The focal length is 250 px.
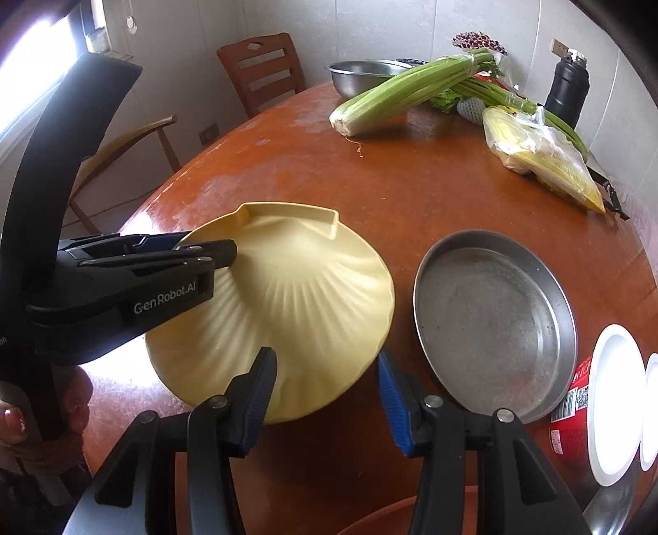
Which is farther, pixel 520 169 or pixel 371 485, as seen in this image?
pixel 520 169

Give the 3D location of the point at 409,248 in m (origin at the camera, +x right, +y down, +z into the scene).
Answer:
(0.063, -0.029, 0.182)

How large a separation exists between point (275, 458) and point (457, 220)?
227 millimetres

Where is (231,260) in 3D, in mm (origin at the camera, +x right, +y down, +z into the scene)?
(-65, -18, 162)

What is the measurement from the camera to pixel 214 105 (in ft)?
2.797

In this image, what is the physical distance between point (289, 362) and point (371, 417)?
0.055 meters

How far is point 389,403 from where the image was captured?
0.292ft

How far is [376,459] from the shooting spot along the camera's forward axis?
0.112 m

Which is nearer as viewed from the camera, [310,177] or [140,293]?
[140,293]

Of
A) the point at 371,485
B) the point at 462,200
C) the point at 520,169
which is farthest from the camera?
the point at 520,169

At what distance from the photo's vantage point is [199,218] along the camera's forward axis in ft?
0.696

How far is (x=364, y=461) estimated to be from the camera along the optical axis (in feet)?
0.367

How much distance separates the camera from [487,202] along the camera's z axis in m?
0.211

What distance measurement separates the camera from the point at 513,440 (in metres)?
0.051

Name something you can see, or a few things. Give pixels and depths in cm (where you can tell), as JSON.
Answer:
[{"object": "shallow metal pan", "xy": [493, 324], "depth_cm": 14.6}, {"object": "yellow shell-shaped plate", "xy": [304, 300], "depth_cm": 15.1}, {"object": "worktop", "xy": [411, 185], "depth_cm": 22.2}, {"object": "red carton", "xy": [571, 416]}]

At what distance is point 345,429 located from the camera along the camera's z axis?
0.122m

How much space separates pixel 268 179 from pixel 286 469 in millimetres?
246

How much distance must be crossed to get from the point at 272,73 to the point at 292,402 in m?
1.179
